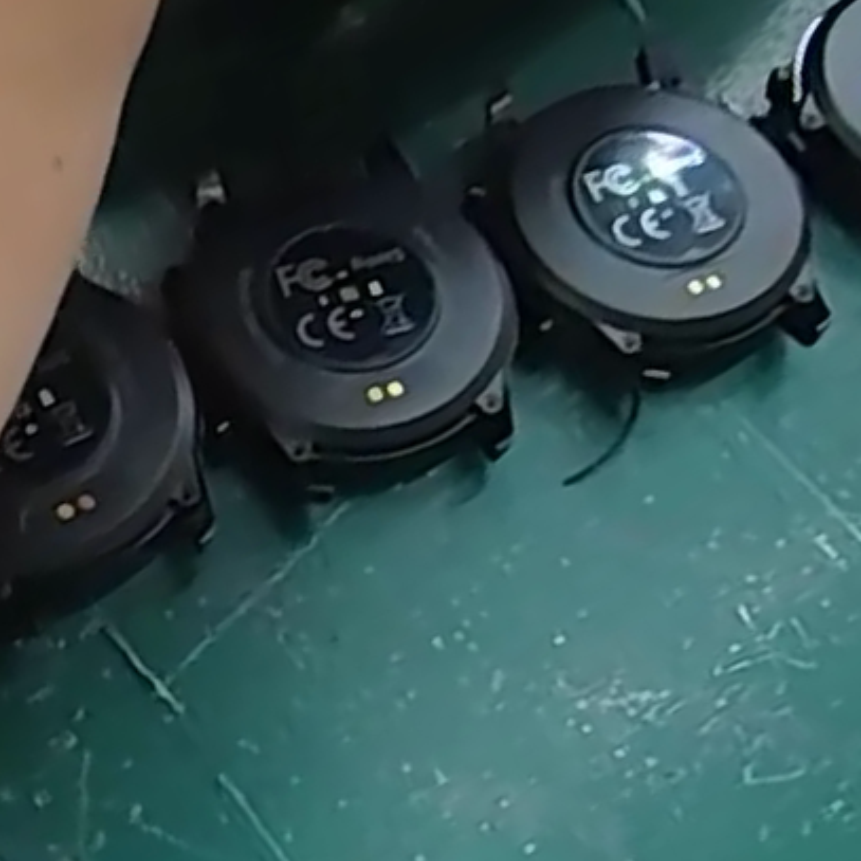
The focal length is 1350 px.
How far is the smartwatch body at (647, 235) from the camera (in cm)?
19.1
